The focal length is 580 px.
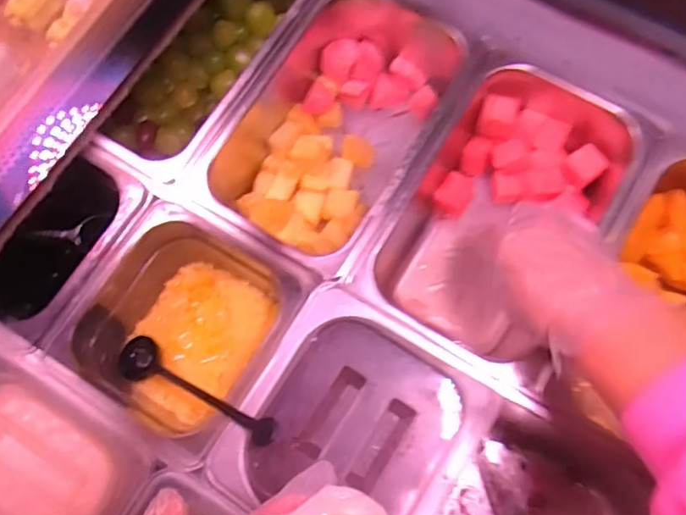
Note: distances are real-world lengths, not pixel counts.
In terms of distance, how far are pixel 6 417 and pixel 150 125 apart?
0.29 m

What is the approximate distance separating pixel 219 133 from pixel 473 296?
27.5cm

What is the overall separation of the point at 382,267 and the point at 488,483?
8.30 inches

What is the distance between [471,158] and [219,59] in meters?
0.28

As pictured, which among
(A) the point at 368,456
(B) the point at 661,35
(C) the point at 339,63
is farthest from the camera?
(C) the point at 339,63

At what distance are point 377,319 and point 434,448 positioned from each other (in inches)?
4.05

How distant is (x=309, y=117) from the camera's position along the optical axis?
1.866 feet

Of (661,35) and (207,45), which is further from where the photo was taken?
(207,45)

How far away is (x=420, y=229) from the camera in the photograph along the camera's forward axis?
55.9cm

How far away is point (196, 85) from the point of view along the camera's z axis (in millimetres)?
611

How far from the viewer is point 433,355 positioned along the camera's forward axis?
43.2cm

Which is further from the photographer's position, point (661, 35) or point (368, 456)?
point (661, 35)

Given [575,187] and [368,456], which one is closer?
[368,456]

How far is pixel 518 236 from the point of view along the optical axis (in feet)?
1.28

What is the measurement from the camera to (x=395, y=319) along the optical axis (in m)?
0.45

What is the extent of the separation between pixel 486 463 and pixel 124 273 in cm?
34.7

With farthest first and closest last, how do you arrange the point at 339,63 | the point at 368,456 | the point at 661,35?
the point at 339,63, the point at 661,35, the point at 368,456

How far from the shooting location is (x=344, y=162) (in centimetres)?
56.0

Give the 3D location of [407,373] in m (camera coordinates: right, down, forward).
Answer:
(0.049, 0.087, 0.434)

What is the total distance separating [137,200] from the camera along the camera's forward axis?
48.8cm

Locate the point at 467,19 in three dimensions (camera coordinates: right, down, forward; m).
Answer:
(0.115, -0.221, 0.534)

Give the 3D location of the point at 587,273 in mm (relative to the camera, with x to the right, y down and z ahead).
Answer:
(152, 10, 359)

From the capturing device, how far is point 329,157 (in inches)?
22.01
